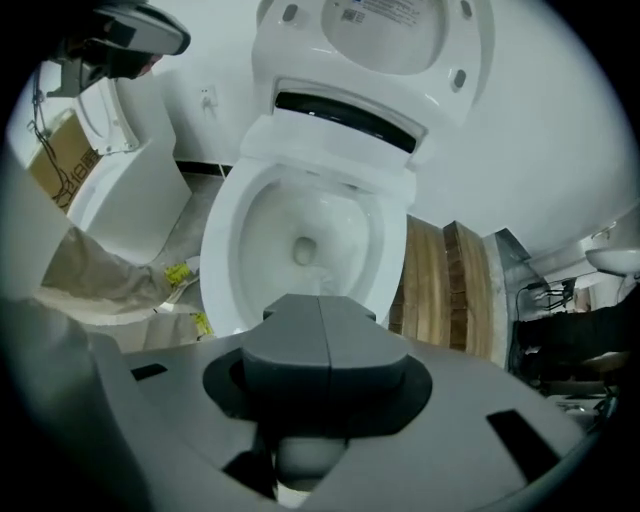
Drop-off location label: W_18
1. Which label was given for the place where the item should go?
The drop-off location label is W_18.
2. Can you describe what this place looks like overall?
It is a wide fisheye view of a white-walled room with an open toilet in the middle and another white toilet-like fixture on the left beside a cardboard box. Wooden blocks or steps sit to the right, with someone or something in dark clothing at the far right edge. Grey gripper parts fill the bottom of the view.
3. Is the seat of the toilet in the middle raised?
Yes, it's raised.
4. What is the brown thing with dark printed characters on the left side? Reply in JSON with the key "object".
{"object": "cardboard box"}
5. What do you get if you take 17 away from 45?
28
6. Estimate the camera's range to the spot at <247, 271>.
30.2 centimetres
7. Could you estimate how far the spot at <337, 261> is from the camera?
42.3 centimetres
8. Depth ordering question: the wet bowl at <301, 241> in front of the spot at <354, 174> relative to the camera?
no
